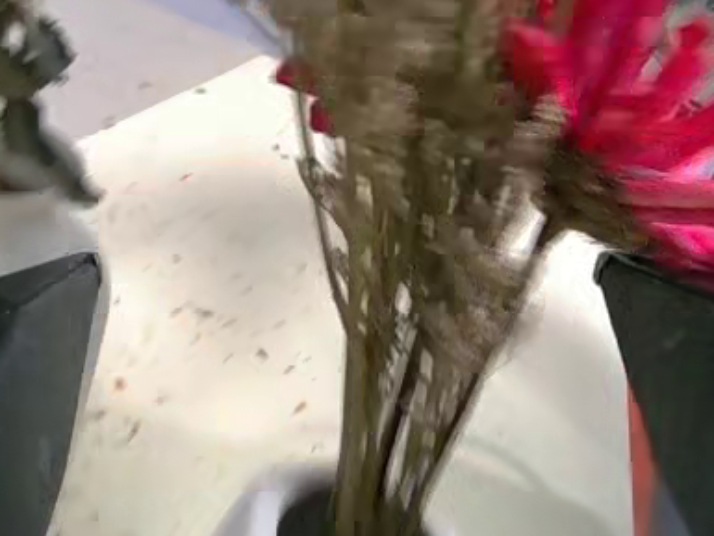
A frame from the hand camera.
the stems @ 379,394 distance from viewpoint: 10.2 centimetres
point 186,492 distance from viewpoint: 28.5 centimetres
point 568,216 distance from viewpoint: 9.1 centimetres
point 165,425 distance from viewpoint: 30.7 centimetres
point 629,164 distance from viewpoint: 8.7 centimetres
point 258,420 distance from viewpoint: 33.2 centimetres
